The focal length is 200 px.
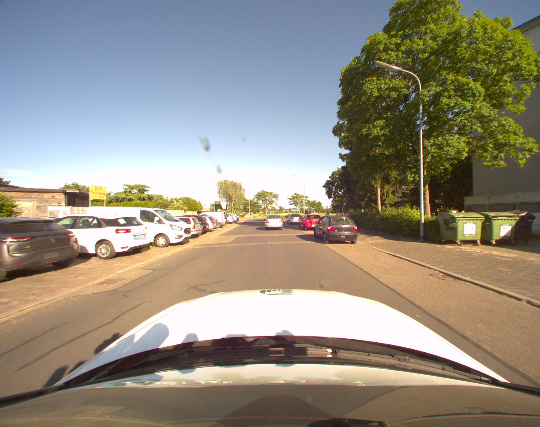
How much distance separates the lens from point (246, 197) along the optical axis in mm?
67444

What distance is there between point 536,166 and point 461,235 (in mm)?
15664

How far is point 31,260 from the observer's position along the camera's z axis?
4.95 m

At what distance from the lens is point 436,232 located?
9.64m

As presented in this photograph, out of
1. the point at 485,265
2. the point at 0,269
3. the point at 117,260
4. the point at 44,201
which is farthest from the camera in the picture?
the point at 44,201

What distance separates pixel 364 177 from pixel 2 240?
19.1 meters

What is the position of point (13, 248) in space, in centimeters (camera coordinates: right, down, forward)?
(-613, 83, 477)

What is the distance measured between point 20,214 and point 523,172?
33365 mm

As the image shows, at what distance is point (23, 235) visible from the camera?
5.02 meters

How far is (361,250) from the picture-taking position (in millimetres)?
8645

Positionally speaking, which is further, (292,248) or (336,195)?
(336,195)

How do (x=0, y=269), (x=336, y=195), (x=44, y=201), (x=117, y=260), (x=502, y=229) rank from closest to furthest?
(x=0, y=269), (x=117, y=260), (x=502, y=229), (x=44, y=201), (x=336, y=195)

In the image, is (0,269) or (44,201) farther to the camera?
(44,201)

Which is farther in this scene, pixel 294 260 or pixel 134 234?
pixel 134 234

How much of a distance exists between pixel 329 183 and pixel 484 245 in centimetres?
4407

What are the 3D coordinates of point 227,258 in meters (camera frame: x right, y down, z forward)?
(-1.68, 1.64, 7.31)

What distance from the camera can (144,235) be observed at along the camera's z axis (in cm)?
844

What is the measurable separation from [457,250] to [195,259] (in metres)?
10.1

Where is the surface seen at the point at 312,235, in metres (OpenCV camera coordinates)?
(2.76, 1.59, 14.31)

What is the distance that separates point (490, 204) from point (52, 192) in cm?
2640

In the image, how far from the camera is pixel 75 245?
20.0ft

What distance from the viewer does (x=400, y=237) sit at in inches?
455

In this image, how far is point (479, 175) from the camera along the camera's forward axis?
748 inches
